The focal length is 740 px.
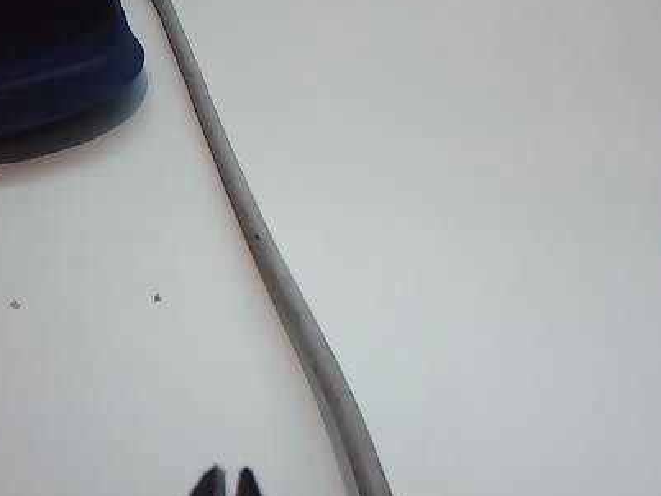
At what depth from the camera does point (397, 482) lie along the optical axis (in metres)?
0.194

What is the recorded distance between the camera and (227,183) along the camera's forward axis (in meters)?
0.262

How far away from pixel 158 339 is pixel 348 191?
0.281 feet

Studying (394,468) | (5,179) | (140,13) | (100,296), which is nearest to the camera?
(394,468)

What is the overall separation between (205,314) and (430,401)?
0.231 feet

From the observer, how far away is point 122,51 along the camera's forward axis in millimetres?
275

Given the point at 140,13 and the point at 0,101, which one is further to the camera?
the point at 140,13

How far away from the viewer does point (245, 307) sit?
0.747ft

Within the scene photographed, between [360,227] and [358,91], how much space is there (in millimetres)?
77

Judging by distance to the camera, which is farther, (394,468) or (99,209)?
(99,209)

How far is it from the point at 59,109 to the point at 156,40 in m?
0.076

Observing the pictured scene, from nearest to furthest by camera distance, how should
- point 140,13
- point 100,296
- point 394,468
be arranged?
point 394,468, point 100,296, point 140,13

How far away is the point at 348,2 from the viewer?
0.349 metres

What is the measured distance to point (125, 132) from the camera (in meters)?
0.280

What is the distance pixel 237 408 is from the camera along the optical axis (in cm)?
20.6

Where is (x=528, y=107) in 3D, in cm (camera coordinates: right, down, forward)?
(8.0, -5.6, 29.9)

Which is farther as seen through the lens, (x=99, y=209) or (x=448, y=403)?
(x=99, y=209)

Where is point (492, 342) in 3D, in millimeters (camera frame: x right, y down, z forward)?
(47, 27, 223)

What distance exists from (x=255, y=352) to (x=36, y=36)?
0.158 m

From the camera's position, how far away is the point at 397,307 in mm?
230

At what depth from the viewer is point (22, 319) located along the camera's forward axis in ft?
0.727

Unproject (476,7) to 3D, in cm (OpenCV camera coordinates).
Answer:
(6.9, -11.4, 34.9)

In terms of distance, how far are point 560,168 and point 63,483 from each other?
194 millimetres
